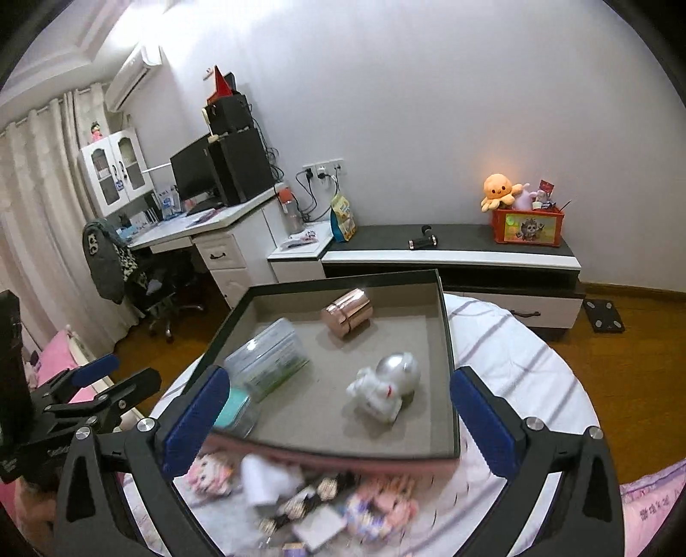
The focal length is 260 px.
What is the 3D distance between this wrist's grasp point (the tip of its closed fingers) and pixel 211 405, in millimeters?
65

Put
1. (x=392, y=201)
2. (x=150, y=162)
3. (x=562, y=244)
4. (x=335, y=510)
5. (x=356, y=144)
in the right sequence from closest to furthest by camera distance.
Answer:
(x=335, y=510), (x=562, y=244), (x=356, y=144), (x=392, y=201), (x=150, y=162)

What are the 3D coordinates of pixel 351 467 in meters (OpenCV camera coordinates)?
(0.011, 0.138, 0.178)

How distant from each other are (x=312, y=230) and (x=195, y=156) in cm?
92.3

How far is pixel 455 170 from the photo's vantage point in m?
1.07

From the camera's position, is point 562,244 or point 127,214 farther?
point 127,214

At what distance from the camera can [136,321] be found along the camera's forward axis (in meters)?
2.04

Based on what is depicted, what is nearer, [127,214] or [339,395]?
[339,395]

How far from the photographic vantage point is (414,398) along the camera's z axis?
0.806 ft

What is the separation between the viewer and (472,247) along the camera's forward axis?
101.2cm

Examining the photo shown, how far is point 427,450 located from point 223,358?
0.878 feet

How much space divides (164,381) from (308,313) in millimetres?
1533

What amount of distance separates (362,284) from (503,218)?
922 millimetres

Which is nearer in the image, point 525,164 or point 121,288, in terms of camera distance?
point 525,164

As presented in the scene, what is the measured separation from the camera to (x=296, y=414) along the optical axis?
26.1 cm

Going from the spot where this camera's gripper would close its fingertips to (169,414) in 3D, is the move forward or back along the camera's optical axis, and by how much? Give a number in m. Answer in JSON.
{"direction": "back", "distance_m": 0.061}

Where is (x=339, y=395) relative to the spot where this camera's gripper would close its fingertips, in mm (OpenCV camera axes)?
(1, 73, 142)

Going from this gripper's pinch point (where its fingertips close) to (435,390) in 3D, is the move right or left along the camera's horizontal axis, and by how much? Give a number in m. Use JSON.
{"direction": "right", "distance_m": 0.099}

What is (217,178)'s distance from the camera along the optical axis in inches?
45.64

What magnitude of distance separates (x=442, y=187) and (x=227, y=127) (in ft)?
3.60

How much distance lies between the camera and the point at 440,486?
16.7 centimetres

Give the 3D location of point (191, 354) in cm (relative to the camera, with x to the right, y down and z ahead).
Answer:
(-96.4, 40.1, 151.9)

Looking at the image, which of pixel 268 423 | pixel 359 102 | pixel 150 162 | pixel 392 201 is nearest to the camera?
pixel 268 423

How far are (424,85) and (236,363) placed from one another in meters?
1.28

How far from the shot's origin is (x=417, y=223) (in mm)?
1308

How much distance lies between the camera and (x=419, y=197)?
122.4cm

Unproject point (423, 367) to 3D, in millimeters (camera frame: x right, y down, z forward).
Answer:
(95, 81, 273)
